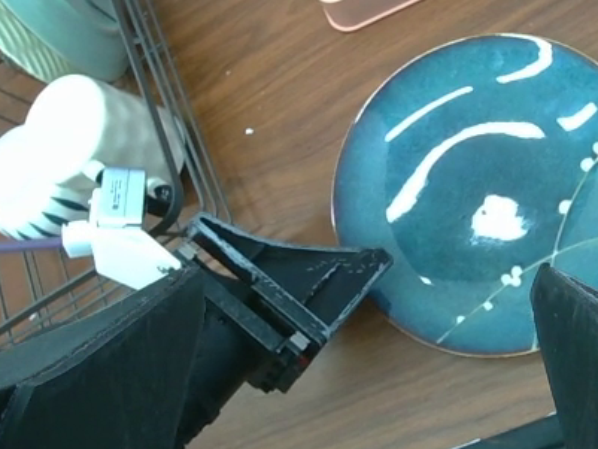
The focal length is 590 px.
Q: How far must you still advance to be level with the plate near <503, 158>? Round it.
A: 20 cm
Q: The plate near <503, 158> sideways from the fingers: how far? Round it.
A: right: 9 cm
